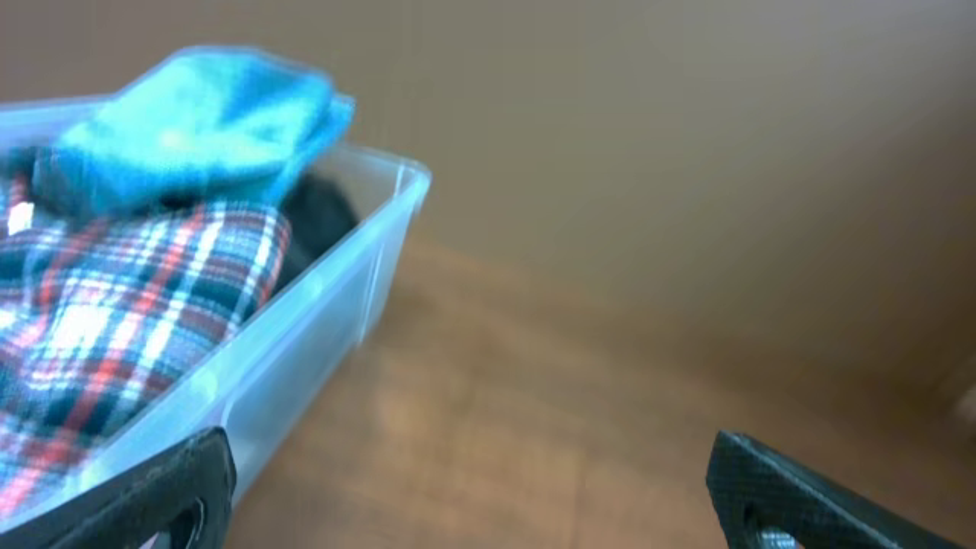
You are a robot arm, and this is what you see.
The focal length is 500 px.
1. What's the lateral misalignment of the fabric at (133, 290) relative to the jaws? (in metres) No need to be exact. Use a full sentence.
The TCP must translate sideways to align with the fabric at (133, 290), by 0.16 m left.
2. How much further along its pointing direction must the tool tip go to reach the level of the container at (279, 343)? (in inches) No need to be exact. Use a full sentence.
The fingertips would draw level with the container at (279, 343) after a forward move of 4 in.
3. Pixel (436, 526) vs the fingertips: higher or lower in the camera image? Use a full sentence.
In the camera image, pixel (436, 526) appears lower than the fingertips.
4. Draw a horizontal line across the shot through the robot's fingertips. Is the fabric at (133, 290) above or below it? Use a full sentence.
In the shot, the fabric at (133, 290) is above the robot's fingertips.
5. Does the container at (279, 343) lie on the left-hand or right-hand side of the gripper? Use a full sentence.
In the photo, the container at (279, 343) is found to the left of the gripper.
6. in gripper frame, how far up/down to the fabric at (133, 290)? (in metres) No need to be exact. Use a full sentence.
The gripper's vertical error to the fabric at (133, 290), expressed in its own frame, is 0.03 m down.
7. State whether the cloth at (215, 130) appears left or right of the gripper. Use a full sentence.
To reach the cloth at (215, 130), the hand has to go left.
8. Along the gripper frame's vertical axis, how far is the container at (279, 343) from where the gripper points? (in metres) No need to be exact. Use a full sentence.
The up/down offset of the container at (279, 343) from the tool axis, in the tool frame, is 0.04 m down.
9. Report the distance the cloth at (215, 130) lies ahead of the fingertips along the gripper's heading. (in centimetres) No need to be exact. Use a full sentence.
The forward distance from the fingertips along the gripper's pointing direction to the cloth at (215, 130) is 32 cm.
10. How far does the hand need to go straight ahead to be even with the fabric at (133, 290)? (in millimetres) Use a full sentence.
The axial distance from the jaws to the fabric at (133, 290) is 122 mm.
